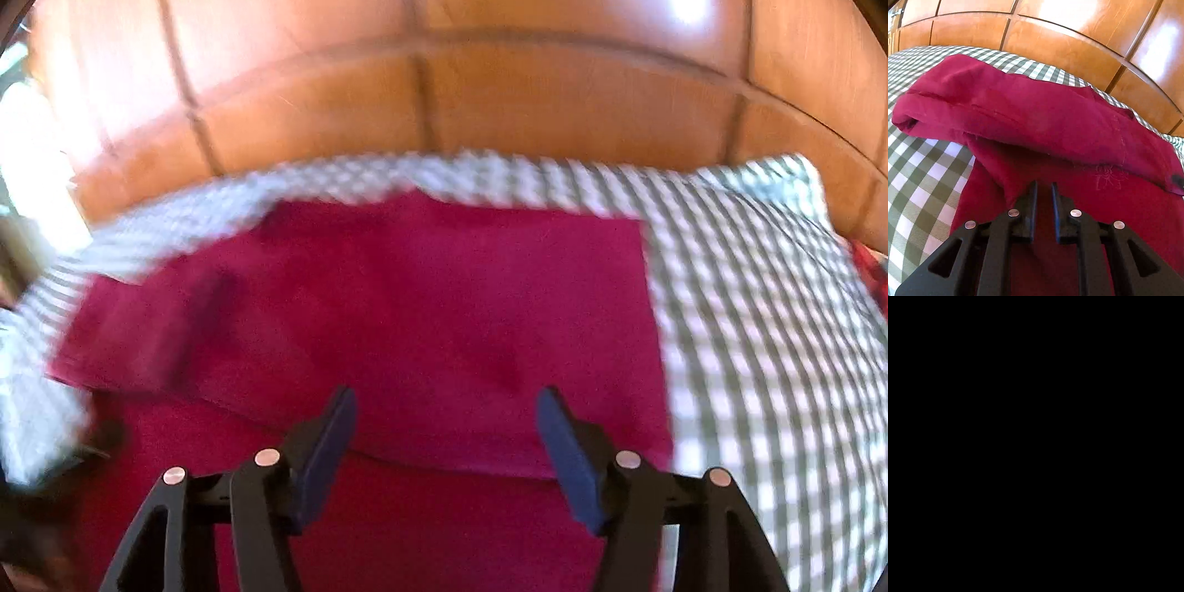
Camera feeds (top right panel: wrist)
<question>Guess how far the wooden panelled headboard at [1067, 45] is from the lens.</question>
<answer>0.348 m.</answer>
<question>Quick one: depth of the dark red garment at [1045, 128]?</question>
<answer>0.126 m.</answer>
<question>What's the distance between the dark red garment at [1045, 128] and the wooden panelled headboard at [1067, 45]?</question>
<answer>0.382 m.</answer>
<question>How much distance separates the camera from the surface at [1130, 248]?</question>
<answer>0.045 m.</answer>
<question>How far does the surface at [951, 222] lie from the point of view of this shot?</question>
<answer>0.077 m.</answer>
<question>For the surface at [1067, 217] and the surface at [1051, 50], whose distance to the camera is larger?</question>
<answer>The surface at [1051, 50].</answer>
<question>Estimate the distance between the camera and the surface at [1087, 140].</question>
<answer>0.137 m.</answer>
